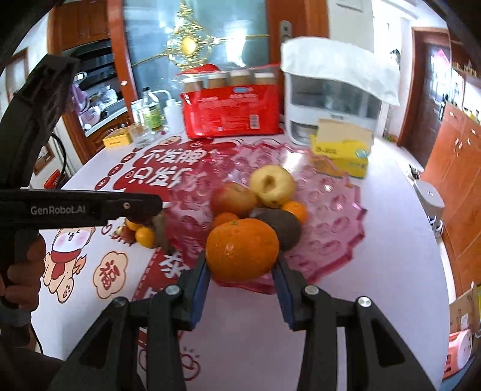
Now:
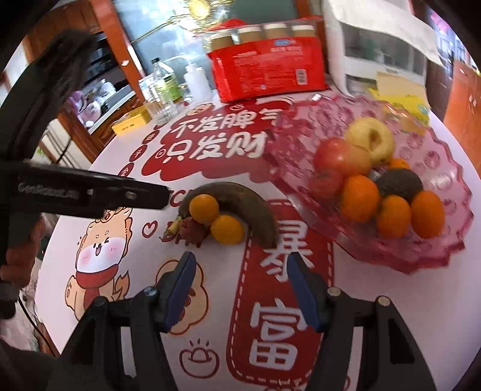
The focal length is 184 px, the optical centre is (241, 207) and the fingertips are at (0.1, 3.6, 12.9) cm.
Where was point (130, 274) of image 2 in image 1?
[87, 257]
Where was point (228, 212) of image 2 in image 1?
[149, 226]
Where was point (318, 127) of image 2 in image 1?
[231, 170]
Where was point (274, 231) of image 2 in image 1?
[168, 244]
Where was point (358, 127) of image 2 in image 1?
[259, 173]
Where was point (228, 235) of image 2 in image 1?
[144, 241]
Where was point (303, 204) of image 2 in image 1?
[183, 230]
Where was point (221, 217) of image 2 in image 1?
[144, 228]
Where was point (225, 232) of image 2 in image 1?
[143, 239]
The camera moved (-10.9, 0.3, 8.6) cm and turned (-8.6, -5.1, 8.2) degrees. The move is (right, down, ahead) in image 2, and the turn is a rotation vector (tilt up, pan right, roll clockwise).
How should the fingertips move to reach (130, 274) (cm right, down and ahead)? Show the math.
Match in image 1: (87, 257)
Lens distortion: too large to triangulate
Depth: about 21.0 cm
Right of the camera: about -15.5 cm
Down from the camera: about 9.4 cm
Offset = (right, down, depth) - fingertips = (-15.5, 9.4, 21.0) - (0.1, 3.6, 12.9) = (-15.6, 5.8, 8.1) cm
Is that point where the fingertips would close? no
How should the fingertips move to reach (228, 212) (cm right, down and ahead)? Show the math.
Match in image 1: (149, 226)
Lens distortion: too large to triangulate
Depth: about 21.6 cm
Right of the camera = (x - centre x) * depth / focal length = (228 - 241) * 21.6 / 184 = -1.5 cm
Down from the camera = (y - centre y) * depth / focal length = (212 - 207) * 21.6 / 184 = 0.6 cm
Offset = (right, down, depth) - fingertips = (-1.5, 0.6, 21.6) - (0.1, 3.6, 12.9) = (-1.6, -3.0, 8.7) cm
Is that point where the fingertips would close? no
